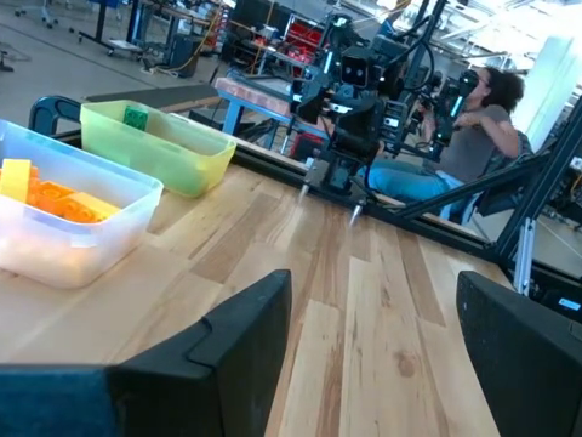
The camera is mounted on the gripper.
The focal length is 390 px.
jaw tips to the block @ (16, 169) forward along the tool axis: 24.3cm
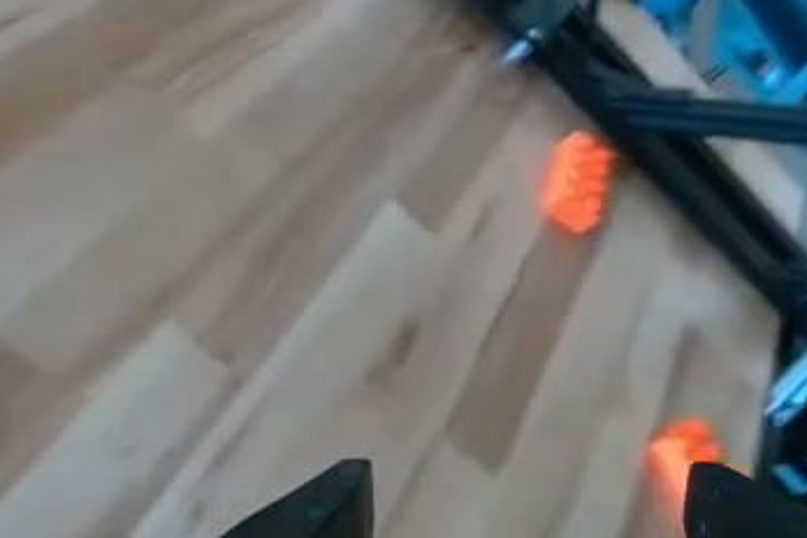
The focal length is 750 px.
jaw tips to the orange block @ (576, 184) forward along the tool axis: 40.7cm
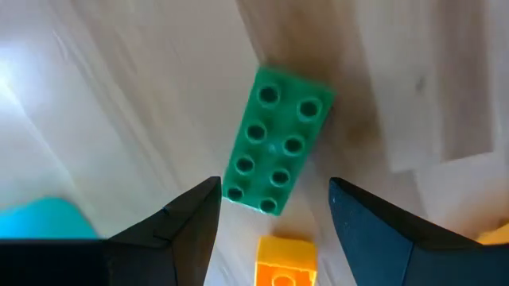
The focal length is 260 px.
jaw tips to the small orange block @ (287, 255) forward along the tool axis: 1.2cm
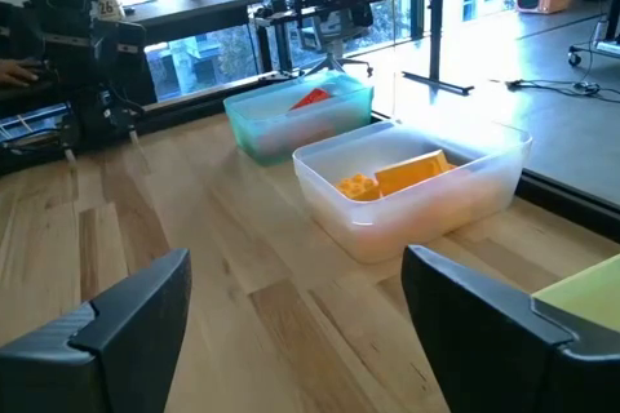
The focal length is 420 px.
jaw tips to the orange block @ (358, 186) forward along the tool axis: 30.1cm
